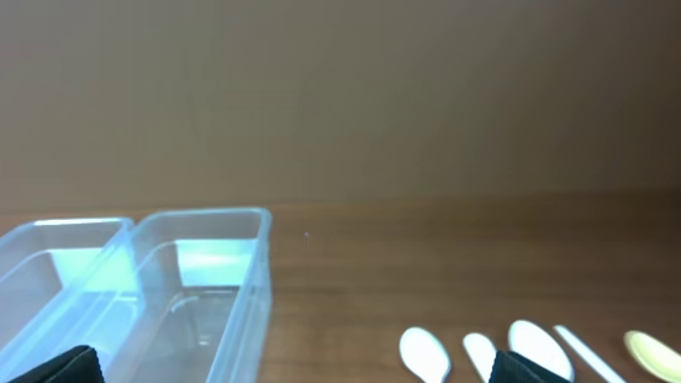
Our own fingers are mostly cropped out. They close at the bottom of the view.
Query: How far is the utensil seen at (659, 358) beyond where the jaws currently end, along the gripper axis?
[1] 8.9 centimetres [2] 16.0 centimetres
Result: 2
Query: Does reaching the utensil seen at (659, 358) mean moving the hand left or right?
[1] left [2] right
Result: 2
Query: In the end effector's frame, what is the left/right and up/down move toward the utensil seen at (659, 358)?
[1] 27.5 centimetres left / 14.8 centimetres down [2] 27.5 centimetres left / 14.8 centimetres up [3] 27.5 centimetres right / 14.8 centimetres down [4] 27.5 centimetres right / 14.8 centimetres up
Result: 3
